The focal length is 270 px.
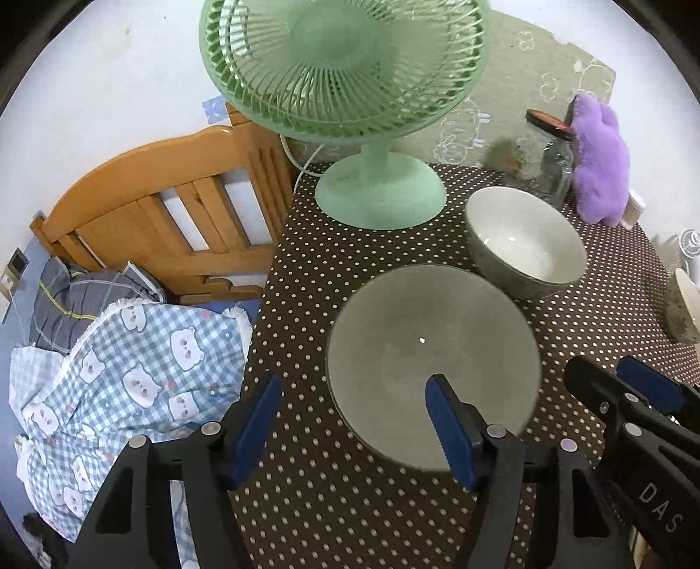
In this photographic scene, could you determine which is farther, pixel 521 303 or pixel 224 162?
pixel 224 162

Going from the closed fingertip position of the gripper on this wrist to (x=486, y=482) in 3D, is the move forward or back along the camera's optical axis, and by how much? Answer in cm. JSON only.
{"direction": "back", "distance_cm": 7.7}

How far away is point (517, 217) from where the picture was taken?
22.9 cm

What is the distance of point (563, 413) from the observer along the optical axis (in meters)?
0.17

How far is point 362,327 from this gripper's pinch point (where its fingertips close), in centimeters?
3.5

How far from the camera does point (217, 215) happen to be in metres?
0.45

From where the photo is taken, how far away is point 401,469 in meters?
0.17

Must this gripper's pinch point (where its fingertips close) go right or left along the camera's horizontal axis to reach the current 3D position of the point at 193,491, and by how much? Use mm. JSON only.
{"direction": "left", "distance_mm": 39}

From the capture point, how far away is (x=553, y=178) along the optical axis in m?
0.24

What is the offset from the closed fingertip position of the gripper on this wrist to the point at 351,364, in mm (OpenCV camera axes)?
(-1, -2, 15)

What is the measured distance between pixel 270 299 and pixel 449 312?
0.540ft

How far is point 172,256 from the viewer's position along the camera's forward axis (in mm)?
546

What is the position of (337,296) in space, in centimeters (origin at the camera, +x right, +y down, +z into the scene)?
(-1.4, -0.7, 24.8)

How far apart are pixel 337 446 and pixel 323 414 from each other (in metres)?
0.03

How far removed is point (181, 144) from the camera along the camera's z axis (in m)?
0.31

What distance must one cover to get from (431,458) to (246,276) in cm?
62.0

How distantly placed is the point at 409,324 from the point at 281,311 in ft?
0.40

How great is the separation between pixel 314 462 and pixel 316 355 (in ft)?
0.29

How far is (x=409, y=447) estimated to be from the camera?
11.8 centimetres

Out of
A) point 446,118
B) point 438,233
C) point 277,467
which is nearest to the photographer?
point 277,467

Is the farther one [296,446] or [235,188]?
[235,188]

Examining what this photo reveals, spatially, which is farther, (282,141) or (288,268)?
(282,141)

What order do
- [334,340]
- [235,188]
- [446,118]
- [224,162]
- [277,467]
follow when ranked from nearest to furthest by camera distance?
[334,340], [277,467], [446,118], [224,162], [235,188]

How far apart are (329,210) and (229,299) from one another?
486 millimetres

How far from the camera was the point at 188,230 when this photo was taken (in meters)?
0.50

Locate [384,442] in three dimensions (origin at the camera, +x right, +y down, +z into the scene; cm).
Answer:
(1.5, 6.7, 11.9)

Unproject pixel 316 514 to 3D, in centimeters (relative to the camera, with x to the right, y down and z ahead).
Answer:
(-2.6, 15.1, 14.9)
